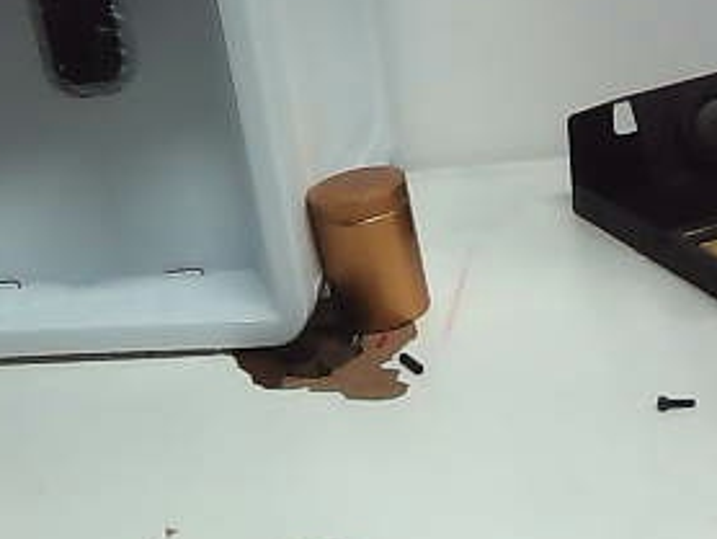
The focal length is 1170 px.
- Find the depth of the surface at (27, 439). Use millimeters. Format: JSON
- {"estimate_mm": 507}
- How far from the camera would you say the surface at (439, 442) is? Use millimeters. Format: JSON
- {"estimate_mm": 458}
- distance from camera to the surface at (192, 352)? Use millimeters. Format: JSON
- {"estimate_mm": 564}
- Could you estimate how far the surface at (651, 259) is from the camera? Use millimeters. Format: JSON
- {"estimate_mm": 585}
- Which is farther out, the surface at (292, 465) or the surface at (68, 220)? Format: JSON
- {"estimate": "surface at (68, 220)"}
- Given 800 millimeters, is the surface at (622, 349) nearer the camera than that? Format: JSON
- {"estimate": true}
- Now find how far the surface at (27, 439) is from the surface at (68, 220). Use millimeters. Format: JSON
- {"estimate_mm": 129}
